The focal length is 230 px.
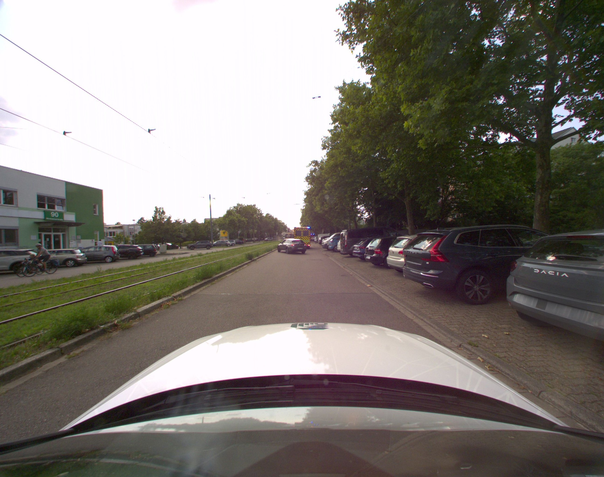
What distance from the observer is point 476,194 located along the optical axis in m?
23.7

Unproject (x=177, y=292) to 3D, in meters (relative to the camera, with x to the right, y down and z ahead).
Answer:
(-3.39, 1.43, 5.94)

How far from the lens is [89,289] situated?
7.27 m

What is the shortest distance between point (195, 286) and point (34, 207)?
106 feet

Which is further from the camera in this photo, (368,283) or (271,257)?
(271,257)

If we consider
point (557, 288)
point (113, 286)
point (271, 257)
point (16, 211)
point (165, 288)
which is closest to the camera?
point (557, 288)

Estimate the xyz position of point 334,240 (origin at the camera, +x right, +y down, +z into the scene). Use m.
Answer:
(2.84, 0.30, 22.84)

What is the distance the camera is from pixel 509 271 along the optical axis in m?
3.56

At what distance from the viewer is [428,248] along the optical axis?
5160 millimetres

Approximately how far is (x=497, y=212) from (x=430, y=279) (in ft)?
105

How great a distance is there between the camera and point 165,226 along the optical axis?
129ft

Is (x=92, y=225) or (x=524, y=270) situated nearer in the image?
(x=524, y=270)

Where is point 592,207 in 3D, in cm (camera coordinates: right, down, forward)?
(1682, -172, 1329)

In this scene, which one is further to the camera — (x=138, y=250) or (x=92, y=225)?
(x=92, y=225)

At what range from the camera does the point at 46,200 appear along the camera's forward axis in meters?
28.7

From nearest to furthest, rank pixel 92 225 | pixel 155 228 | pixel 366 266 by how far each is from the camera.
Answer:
1. pixel 366 266
2. pixel 92 225
3. pixel 155 228

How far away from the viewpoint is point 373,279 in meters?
8.00

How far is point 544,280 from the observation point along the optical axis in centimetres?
296

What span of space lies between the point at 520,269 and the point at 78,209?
1668 inches

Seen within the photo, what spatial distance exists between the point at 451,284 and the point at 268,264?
9.99m

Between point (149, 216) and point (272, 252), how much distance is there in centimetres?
3088

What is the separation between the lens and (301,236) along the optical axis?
29898 mm

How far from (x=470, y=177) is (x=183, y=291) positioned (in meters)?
21.0
